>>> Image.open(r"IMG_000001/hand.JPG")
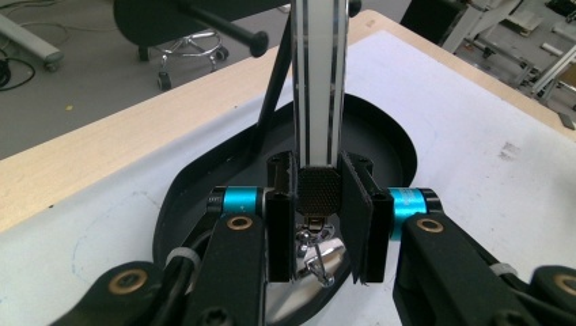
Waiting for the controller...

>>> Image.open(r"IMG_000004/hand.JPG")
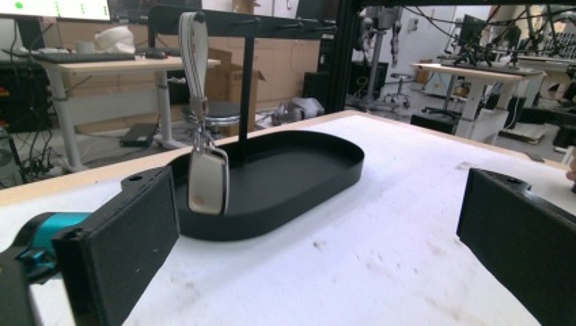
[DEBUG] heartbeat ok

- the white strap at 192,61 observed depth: 253 millimeters
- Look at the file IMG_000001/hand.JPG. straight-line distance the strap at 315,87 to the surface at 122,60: 1541 millimeters
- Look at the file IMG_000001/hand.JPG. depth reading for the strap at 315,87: 79 millimeters
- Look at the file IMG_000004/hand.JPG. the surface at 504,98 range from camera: 2330 millimeters
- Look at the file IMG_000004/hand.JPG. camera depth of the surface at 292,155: 466 millimeters
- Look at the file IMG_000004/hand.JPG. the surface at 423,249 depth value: 281 millimeters
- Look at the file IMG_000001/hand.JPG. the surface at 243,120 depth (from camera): 344 millimeters
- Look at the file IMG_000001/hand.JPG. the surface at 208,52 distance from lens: 1359 millimeters
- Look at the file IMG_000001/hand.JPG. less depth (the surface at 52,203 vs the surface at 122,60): the surface at 52,203
